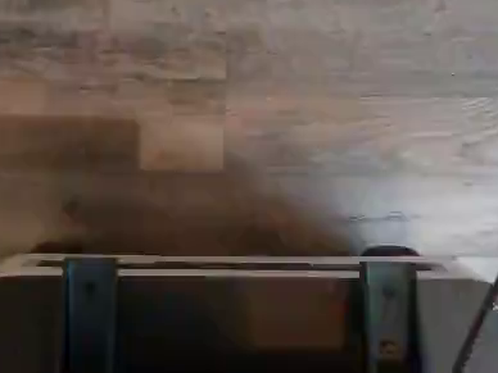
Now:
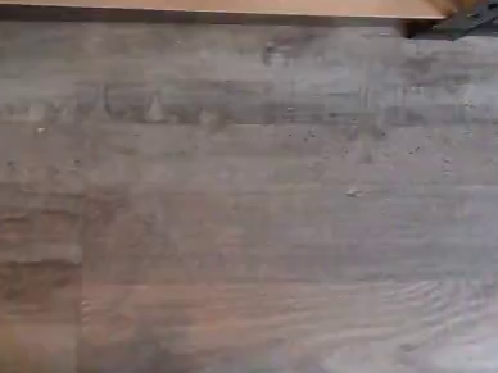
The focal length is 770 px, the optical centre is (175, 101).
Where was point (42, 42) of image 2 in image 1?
out of view
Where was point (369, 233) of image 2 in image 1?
[440, 62]
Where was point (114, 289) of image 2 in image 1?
[249, 99]
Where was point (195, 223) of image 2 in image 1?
[308, 54]
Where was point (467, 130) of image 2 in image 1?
out of view
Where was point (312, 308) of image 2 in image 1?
[395, 115]
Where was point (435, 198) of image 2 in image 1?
[494, 36]
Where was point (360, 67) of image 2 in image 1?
out of view
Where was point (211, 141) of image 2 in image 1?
out of view
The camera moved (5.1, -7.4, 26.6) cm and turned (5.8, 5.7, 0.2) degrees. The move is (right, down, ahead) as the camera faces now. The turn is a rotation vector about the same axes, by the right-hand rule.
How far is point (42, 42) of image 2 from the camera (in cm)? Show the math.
In image 1: out of view, so can't triangulate
Estimated depth ≈ 71.3 cm
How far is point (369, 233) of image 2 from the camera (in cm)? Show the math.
In image 1: (440, 62)
Lens distortion: small
Corrected for the turn = (440, 62) rotated by (-5.8, -5.7, -0.2) degrees = (357, 139)
Parallax in y = 139 − 233 = -94 px
Pixels from centre = 139 − 101 = 38 px
Depth = (focal length × move down − pixels from centre × move ahead) ÷ parallax = (770 × (-7.4) − 38 × 26.6) ÷ (-94) = (-5698 − 1010.8) ÷ (-94) = -6708.8 ÷ (-94) = 71.4 cm
